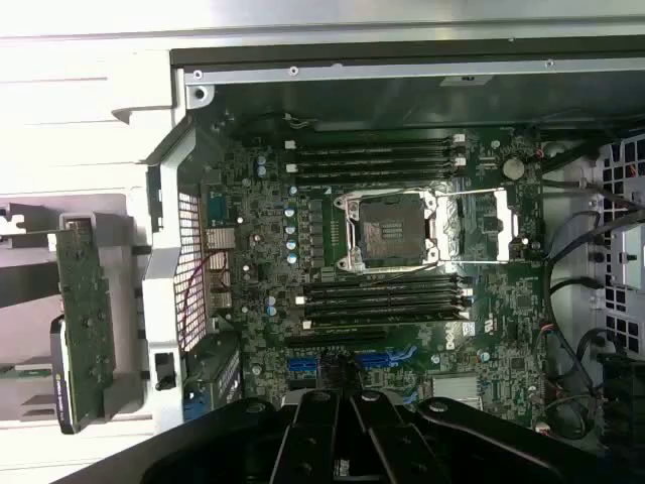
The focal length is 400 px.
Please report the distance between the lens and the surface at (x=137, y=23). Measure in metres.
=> Approximately 0.368 metres.
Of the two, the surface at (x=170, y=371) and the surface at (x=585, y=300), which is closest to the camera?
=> The surface at (x=170, y=371).
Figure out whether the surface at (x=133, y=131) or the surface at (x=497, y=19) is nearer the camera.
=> The surface at (x=133, y=131).
